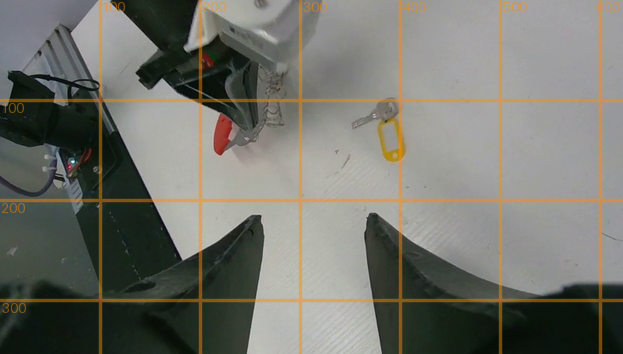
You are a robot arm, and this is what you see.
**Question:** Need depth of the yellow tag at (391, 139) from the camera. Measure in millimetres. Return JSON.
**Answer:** {"estimate_mm": 348}

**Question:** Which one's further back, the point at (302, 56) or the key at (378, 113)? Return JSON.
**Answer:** {"estimate": "point at (302, 56)"}

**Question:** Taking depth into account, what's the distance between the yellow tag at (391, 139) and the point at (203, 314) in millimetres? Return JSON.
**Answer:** {"estimate_mm": 305}

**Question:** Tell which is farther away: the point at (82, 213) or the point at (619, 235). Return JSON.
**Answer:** {"estimate": "point at (82, 213)"}

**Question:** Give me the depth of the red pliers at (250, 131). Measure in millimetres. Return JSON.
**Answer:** {"estimate_mm": 319}

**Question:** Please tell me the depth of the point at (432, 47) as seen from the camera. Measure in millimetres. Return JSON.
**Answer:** {"estimate_mm": 355}

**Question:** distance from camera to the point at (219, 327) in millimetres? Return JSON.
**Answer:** {"estimate_mm": 82}

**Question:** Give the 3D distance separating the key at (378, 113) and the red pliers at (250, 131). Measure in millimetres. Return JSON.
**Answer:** {"estimate_mm": 137}

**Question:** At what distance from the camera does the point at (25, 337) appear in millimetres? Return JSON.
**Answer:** {"estimate_mm": 32}

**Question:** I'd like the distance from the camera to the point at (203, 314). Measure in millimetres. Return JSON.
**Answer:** {"estimate_mm": 71}

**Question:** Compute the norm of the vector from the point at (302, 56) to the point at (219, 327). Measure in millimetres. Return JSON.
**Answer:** {"estimate_mm": 388}

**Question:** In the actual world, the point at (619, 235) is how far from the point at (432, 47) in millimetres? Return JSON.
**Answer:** {"estimate_mm": 235}

